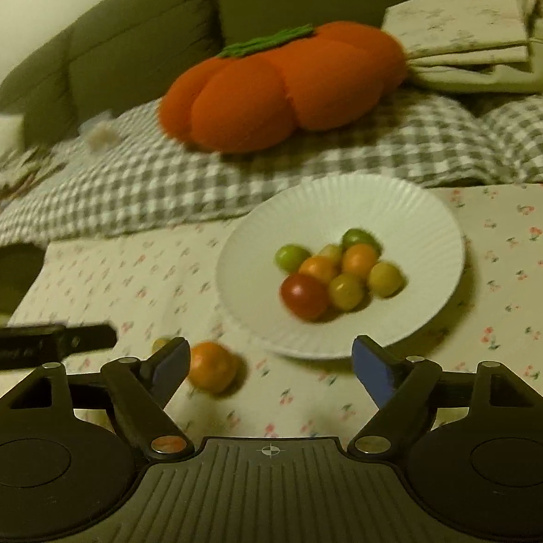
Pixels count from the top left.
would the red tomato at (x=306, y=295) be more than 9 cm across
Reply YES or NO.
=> NO
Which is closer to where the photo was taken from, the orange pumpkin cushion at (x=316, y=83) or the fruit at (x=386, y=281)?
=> fruit
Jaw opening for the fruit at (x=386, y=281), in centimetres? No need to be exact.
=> 3
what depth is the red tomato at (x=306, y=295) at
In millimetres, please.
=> 250
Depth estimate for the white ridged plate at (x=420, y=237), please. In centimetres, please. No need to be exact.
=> 28
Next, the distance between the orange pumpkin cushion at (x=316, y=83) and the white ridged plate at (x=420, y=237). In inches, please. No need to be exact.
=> 8
